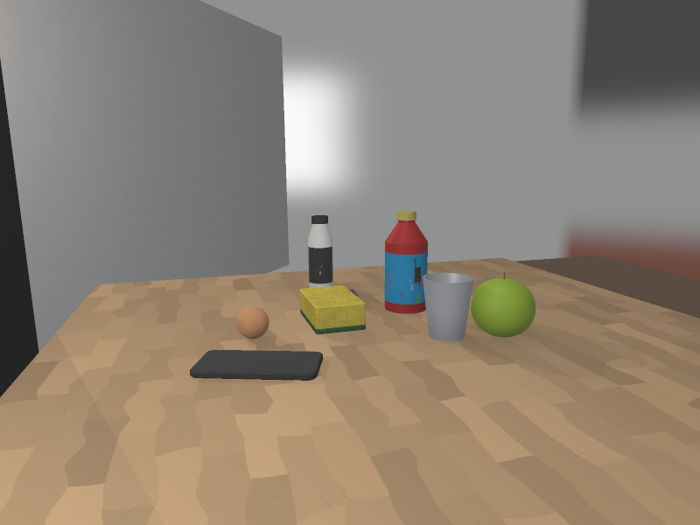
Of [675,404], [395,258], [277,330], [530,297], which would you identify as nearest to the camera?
[675,404]

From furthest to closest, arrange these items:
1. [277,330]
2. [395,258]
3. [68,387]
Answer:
[395,258] → [277,330] → [68,387]

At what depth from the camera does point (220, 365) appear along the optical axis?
1.876 ft

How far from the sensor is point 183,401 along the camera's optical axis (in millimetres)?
504

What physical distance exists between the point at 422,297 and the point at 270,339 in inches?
9.84

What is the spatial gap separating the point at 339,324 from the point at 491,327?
7.92 inches

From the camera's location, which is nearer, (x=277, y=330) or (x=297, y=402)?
(x=297, y=402)

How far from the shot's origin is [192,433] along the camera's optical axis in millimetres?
443

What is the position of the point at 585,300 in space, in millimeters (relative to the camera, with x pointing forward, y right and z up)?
(854, 393, -63)

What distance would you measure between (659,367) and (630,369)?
0.114ft

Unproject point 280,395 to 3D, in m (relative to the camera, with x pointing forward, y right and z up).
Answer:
(0.516, -0.070, -0.133)

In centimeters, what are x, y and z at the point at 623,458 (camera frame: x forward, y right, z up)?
(40.1, 21.4, -15.3)

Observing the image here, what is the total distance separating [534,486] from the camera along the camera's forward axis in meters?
0.367

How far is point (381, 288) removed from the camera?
3.119 feet

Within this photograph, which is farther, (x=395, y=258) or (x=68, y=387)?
(x=395, y=258)

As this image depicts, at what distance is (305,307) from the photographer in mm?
752

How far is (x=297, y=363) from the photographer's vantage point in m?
0.575

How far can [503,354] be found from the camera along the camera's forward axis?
0.617 m

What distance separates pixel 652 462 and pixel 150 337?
0.587 m

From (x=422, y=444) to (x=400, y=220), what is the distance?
420 mm

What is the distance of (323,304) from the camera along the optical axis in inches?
27.51

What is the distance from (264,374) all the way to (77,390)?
0.192m
